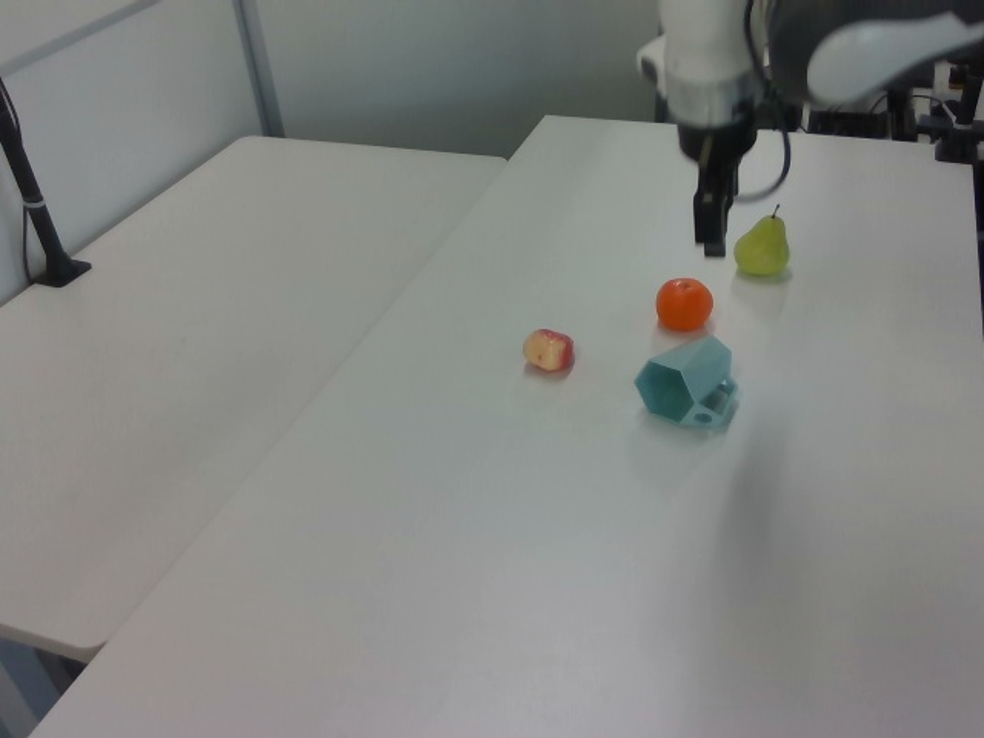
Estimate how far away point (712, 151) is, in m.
0.890
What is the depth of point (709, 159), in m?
0.898
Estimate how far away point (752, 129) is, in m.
0.889
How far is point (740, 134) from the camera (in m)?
0.878
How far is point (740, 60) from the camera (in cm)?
81.0
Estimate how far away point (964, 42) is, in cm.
71.2
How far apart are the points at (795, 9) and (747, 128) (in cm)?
18.0
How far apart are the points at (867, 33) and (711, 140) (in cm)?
20.6
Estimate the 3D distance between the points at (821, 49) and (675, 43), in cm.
14.9
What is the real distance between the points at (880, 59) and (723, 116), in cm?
16.6
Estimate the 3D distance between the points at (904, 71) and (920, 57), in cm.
1.5
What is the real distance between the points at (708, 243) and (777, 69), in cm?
25.1
